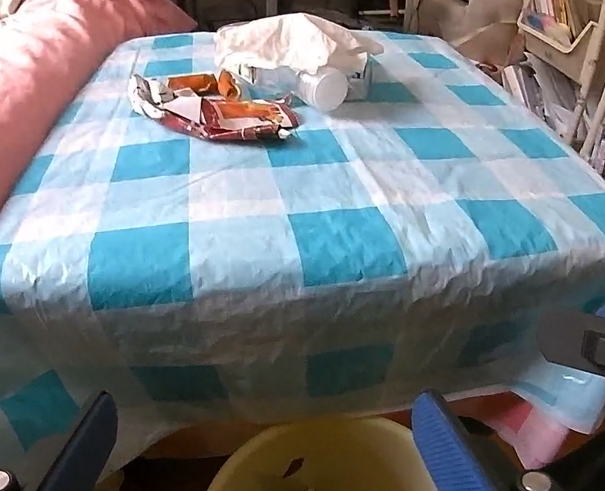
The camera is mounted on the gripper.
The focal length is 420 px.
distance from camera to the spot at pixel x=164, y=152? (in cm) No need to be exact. 30 centimetres
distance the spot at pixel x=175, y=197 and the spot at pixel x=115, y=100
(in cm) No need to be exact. 20 centimetres
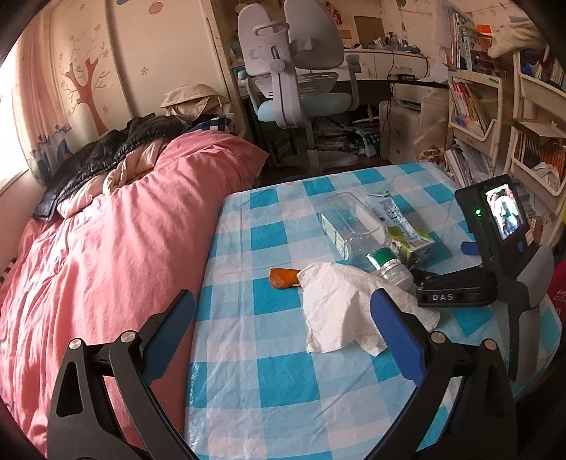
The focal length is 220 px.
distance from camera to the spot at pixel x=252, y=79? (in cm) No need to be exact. 80 centimetres
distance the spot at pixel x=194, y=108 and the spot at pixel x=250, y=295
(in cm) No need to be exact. 104 centimetres
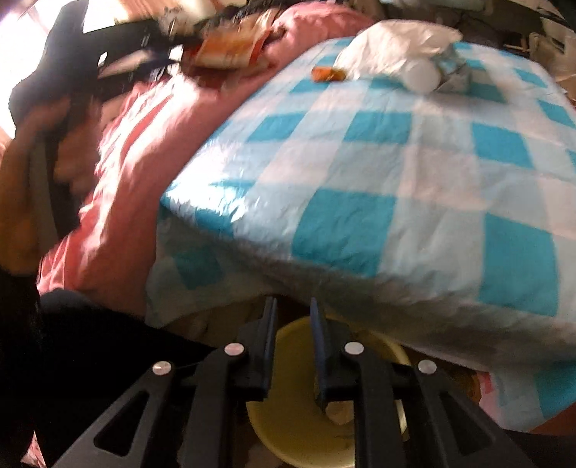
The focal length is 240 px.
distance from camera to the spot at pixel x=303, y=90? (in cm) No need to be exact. 27 centimetres
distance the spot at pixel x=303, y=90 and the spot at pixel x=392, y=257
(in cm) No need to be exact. 26 centimetres
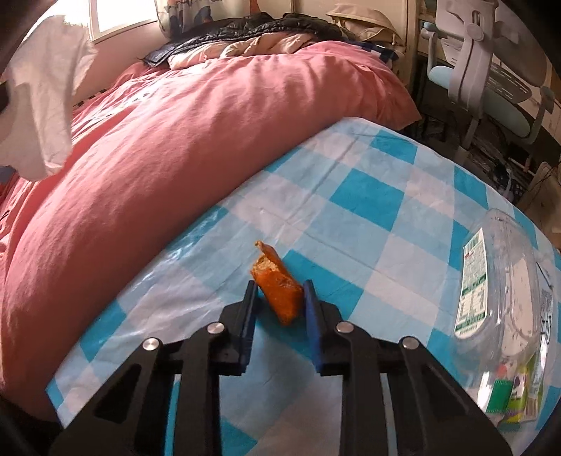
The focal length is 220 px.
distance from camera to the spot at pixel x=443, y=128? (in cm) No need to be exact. 87 centimetres
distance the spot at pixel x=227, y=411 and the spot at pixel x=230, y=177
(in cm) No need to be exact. 18 centimetres
